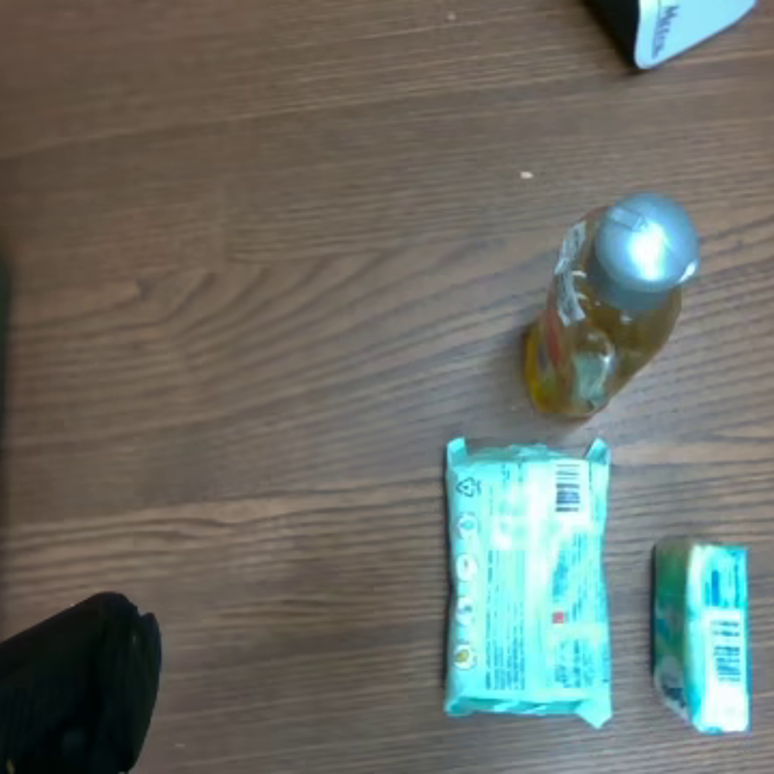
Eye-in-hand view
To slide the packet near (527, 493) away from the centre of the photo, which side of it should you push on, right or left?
left

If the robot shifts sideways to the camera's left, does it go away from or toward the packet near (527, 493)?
away from

